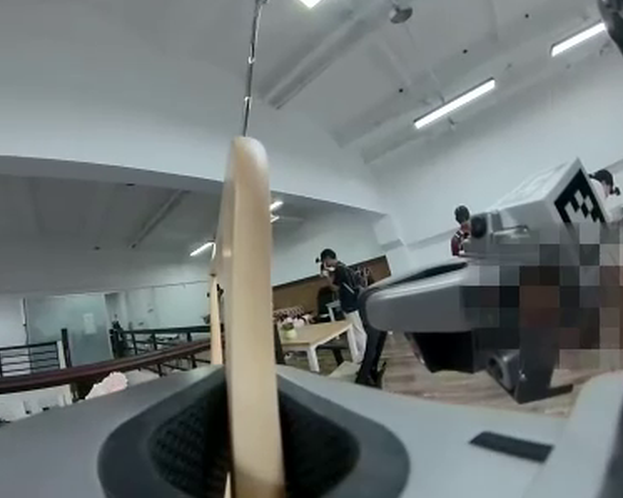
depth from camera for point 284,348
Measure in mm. Approximately 2263 millimeters.
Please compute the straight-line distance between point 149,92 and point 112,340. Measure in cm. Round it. That's roughly 566 centimeters.
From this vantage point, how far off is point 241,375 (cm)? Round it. Around 7 centimeters.
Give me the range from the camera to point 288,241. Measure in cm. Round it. 604 centimeters from the camera.
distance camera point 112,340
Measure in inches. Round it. Somewhere near 177 inches.
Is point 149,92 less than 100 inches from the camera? Yes.
